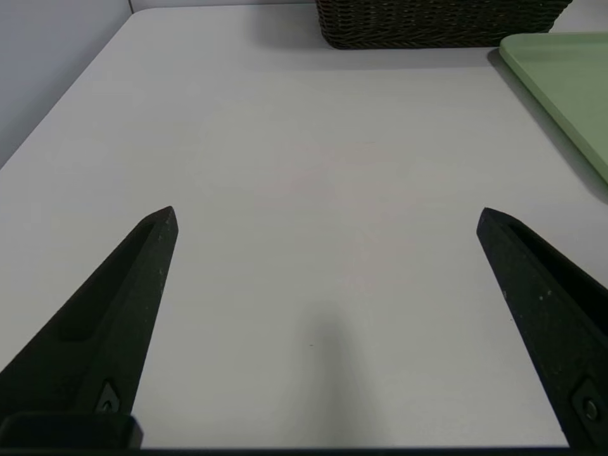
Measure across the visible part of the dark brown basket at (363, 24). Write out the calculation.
Actual span: about 23.7 cm
Edges: (320, 24), (552, 24)
Span in the image = 552 - 320 = 232 px
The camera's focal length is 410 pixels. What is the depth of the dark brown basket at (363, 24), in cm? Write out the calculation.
Distance = focal length * actual span / span in the image = 410 * 23.7 / 232 = 41.9 cm
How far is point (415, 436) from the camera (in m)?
0.161
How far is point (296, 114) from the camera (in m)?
0.342
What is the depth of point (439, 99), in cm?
35.4
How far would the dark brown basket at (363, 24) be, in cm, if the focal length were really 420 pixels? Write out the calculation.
Distance = focal length * actual span / span in the image = 420 * 23.7 / 232 = 42.9 cm
